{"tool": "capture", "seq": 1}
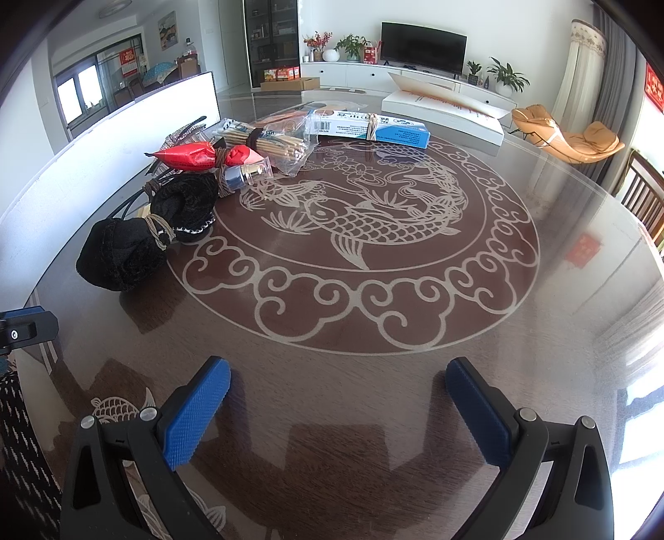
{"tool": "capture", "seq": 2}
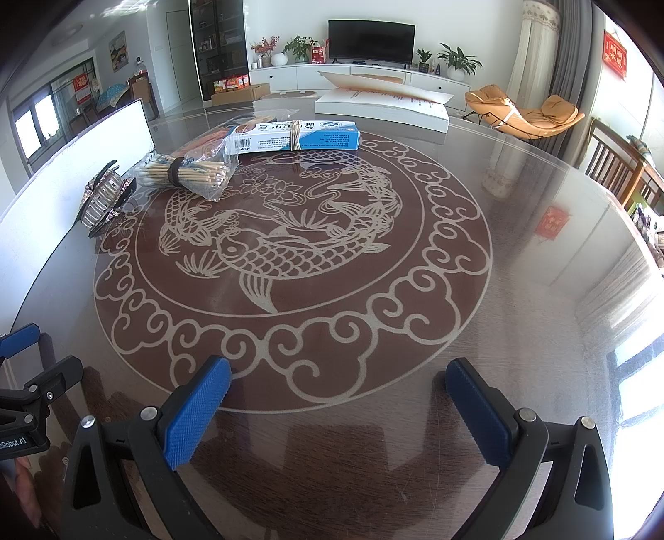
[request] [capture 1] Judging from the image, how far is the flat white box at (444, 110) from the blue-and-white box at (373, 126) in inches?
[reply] Approx. 6.9 in.
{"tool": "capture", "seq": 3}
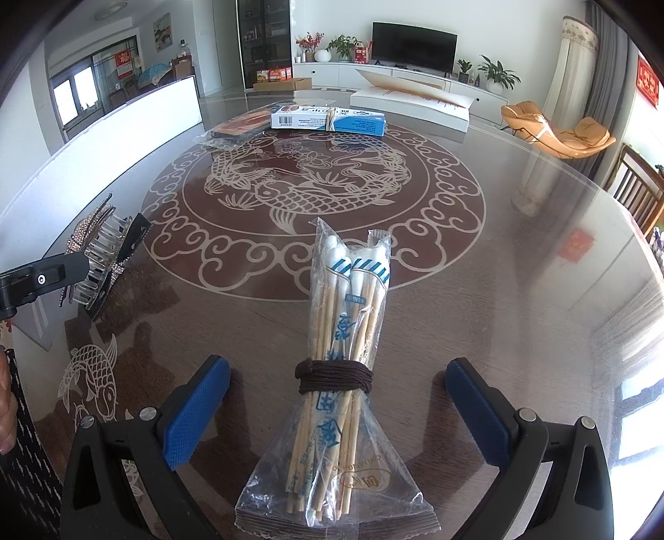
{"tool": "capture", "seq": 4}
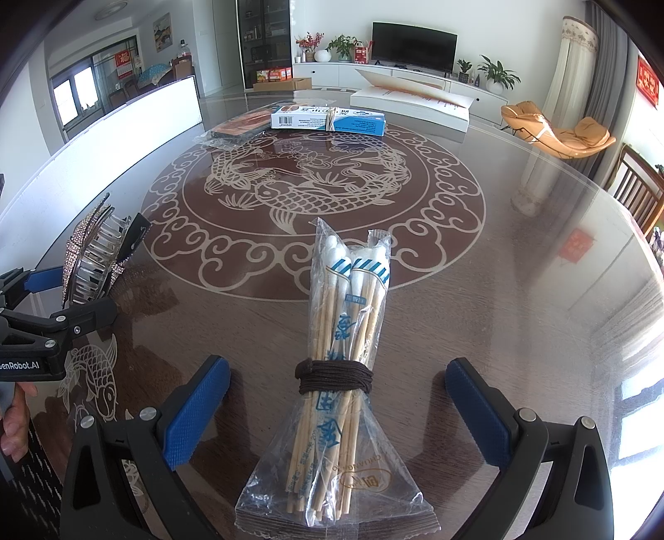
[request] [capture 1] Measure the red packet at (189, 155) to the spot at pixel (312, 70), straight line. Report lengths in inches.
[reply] Approx. 125.5 in.
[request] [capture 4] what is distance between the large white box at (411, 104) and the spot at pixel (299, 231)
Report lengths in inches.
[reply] Approx. 13.0 in.
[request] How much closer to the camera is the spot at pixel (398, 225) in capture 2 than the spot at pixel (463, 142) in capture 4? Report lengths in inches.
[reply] 4.4 in.
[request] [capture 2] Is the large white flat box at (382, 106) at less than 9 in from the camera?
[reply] No.
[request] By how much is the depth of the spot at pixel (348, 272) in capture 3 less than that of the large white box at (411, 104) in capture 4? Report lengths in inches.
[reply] 8.8 in.
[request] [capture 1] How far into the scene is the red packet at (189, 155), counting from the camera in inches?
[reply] Approx. 6.7 in.
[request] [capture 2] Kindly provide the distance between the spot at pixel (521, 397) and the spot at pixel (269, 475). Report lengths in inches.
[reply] Approx. 5.1 in.
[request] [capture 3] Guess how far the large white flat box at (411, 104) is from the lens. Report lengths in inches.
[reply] Approx. 12.7 in.
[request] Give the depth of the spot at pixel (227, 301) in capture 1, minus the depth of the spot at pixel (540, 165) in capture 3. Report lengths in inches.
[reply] -5.7 in.
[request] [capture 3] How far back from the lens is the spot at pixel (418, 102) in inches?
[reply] Approx. 12.9 in.
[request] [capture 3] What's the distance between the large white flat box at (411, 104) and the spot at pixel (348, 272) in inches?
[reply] Approx. 14.9 in.
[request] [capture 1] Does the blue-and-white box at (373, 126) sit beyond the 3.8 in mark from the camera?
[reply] Yes.
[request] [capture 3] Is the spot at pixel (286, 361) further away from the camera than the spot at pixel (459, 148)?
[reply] No.
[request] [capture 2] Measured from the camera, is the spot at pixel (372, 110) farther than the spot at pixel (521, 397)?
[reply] Yes.
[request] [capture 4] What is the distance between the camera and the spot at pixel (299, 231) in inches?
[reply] Approx. 6.5 in.
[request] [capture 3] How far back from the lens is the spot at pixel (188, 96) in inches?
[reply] Approx. 11.9 in.
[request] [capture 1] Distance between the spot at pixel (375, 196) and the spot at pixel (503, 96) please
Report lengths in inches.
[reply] Approx. 111.9 in.
